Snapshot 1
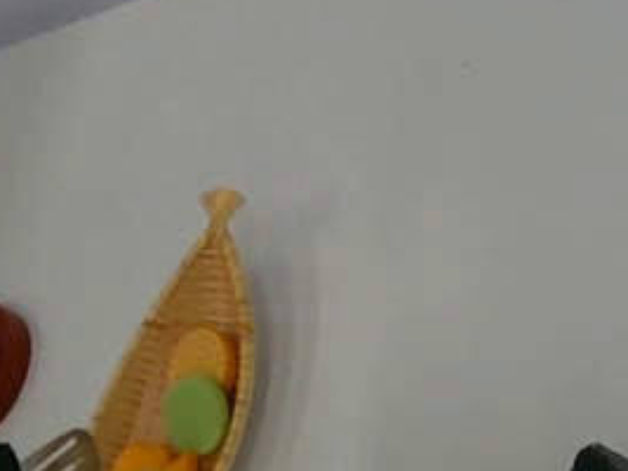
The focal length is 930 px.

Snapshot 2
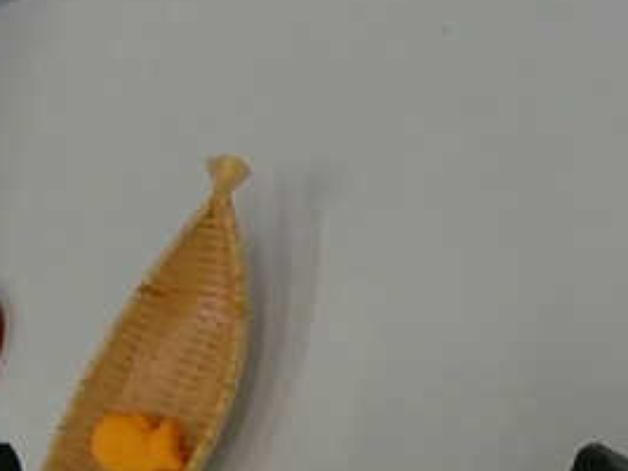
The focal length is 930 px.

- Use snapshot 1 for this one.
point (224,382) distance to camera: 51 centimetres
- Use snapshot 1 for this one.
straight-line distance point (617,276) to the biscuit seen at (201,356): 23 centimetres
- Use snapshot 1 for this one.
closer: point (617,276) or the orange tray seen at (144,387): Point (617,276)
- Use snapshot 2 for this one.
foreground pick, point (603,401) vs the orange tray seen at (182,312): Point (603,401)
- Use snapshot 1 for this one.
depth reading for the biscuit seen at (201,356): 52 centimetres
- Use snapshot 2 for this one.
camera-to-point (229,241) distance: 50 centimetres
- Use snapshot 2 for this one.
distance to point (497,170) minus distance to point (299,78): -11 centimetres
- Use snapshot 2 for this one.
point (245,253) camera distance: 55 centimetres
